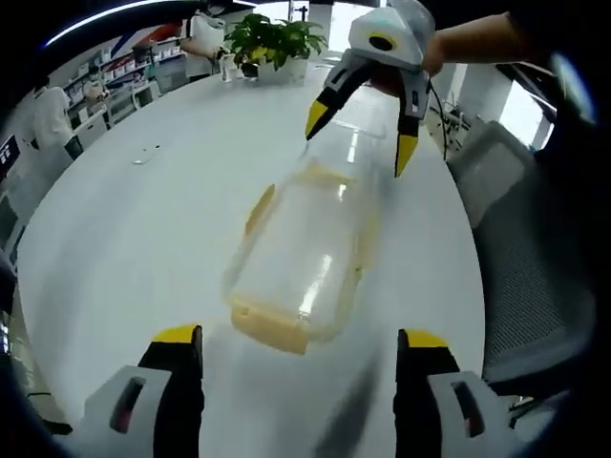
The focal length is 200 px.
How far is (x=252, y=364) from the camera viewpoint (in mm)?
129

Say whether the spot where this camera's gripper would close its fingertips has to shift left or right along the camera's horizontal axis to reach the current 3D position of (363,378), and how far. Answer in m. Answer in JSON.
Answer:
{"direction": "right", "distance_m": 0.050}

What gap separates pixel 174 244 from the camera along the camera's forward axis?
184mm

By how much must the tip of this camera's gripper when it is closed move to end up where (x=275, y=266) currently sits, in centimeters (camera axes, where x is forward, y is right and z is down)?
(5.4, -2.2, -2.3)

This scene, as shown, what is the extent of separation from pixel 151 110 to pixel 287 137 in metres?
0.70

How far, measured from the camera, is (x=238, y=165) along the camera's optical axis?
26.6cm

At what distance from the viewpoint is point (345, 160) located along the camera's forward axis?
288 mm

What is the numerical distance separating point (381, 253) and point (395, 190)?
0.376ft

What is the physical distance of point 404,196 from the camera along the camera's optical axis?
254 mm

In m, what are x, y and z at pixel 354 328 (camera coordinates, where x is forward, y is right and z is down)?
(0.150, 0.043, 0.077)

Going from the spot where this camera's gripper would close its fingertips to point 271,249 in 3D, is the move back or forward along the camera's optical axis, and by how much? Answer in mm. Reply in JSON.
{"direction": "forward", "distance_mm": 64}

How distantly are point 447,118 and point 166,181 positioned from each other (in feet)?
11.95

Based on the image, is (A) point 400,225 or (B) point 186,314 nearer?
(B) point 186,314

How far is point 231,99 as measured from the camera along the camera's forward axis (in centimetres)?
47.7

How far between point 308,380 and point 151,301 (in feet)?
0.52

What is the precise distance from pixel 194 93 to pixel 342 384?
97.9 cm

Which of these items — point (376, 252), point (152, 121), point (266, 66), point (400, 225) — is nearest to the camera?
point (376, 252)

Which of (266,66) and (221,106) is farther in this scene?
(266,66)

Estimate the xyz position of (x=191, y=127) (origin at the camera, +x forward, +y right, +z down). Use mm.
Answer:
(356, -250, -243)

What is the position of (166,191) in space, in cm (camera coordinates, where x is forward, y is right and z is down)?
(23.0, -18.9, -6.2)

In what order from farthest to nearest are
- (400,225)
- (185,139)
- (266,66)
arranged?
1. (266,66)
2. (185,139)
3. (400,225)

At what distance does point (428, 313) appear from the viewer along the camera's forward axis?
0.518 feet

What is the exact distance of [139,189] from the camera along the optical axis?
0.23 m

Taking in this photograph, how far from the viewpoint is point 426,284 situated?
17.6 cm

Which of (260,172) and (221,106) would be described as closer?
(260,172)

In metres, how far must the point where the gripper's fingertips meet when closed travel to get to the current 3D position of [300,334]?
0.02

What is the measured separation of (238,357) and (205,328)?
36mm
